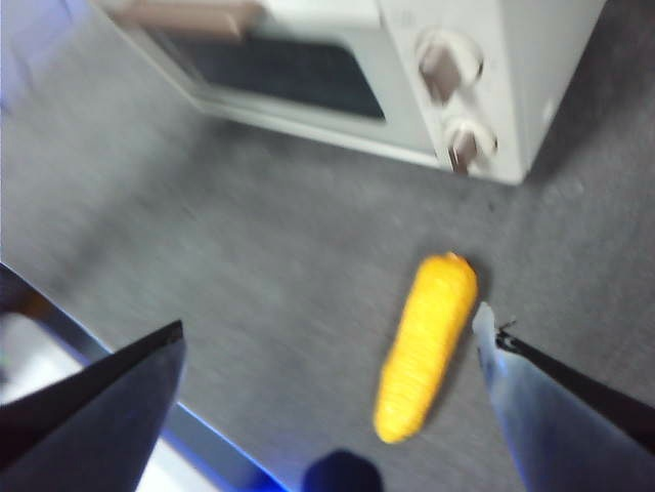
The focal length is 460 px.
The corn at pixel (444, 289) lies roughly 21 cm from the fingertips.
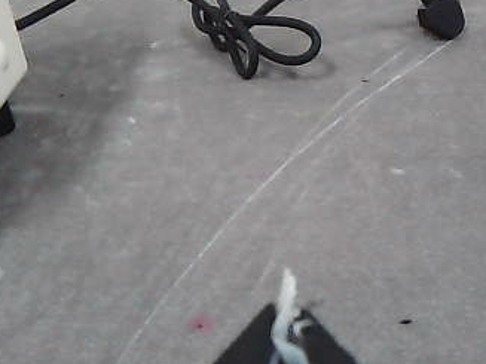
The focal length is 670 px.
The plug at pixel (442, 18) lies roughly 44 cm from the fingertips.
